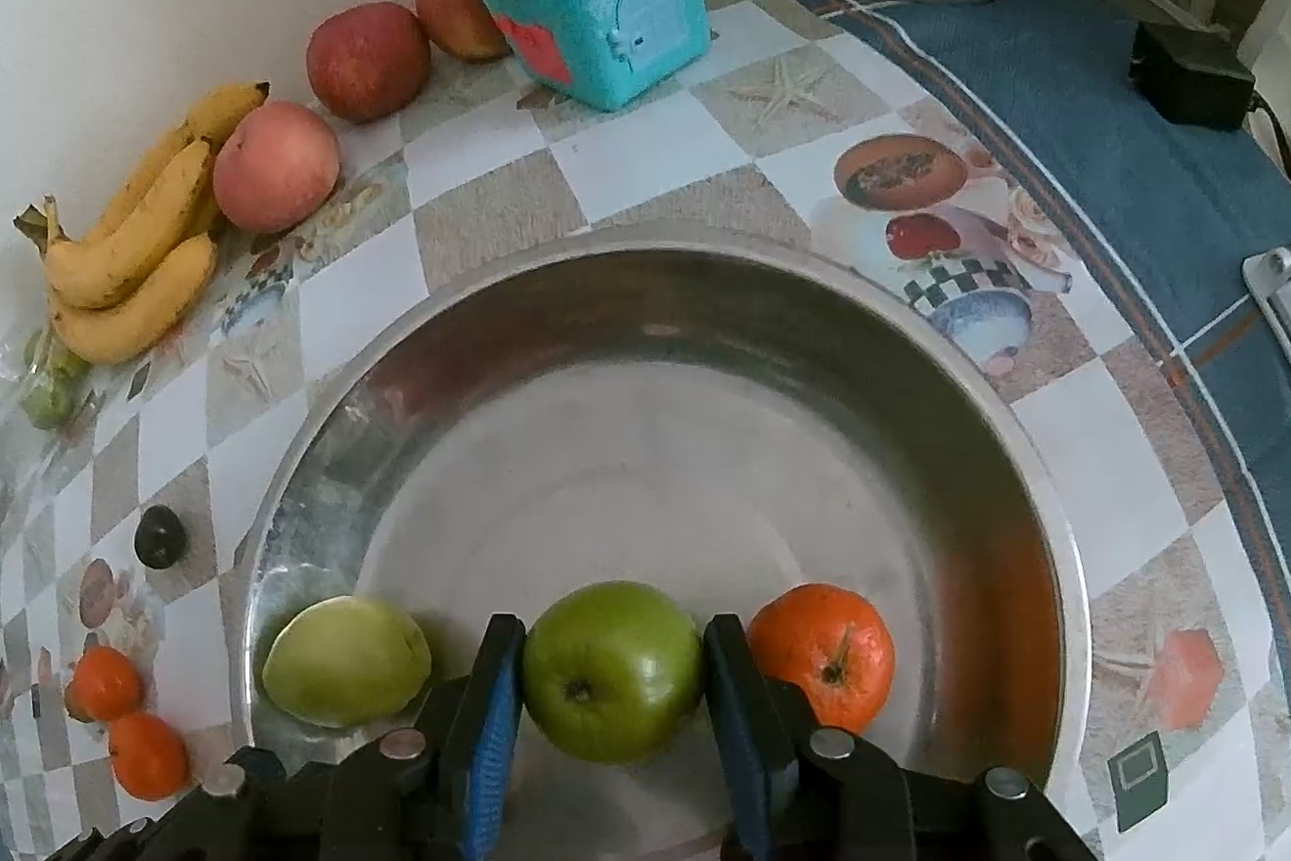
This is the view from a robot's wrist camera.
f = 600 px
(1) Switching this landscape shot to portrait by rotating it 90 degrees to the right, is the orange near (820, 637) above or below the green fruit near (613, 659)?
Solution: below
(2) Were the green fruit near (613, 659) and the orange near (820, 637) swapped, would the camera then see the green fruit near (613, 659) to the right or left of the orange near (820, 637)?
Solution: right
